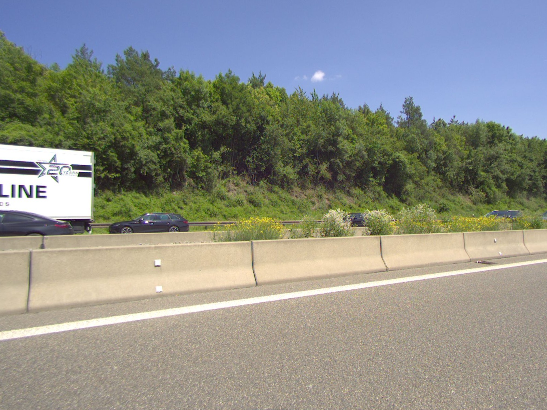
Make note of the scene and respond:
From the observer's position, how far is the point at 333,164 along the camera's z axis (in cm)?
4520

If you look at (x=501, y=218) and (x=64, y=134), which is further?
(x=64, y=134)

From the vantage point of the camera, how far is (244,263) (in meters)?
6.48

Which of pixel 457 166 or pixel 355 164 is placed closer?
pixel 355 164

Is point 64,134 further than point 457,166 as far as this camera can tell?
No

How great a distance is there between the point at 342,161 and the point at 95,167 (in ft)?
112

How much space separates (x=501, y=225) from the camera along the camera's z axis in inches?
506

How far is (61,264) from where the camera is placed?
502 cm

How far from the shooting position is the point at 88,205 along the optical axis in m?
15.1

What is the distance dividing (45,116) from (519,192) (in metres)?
81.4

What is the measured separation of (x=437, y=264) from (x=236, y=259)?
5.56m

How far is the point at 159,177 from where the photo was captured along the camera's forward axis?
1238 inches

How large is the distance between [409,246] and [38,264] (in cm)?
799

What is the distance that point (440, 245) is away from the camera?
31.1 ft

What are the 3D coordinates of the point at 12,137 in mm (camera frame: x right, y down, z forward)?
(-19398, -4831, 25400)

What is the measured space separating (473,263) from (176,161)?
3015cm

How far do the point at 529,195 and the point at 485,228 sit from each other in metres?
77.6

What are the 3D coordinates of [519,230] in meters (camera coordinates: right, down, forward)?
(8.72, 0.87, 11.76)

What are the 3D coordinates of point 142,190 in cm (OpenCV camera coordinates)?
(-1241, -130, 3207)

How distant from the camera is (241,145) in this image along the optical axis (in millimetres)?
41212

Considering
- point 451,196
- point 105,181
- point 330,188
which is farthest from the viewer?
point 451,196

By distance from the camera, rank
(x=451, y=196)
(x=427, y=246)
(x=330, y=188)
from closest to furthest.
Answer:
1. (x=427, y=246)
2. (x=330, y=188)
3. (x=451, y=196)

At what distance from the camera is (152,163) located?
3078 cm
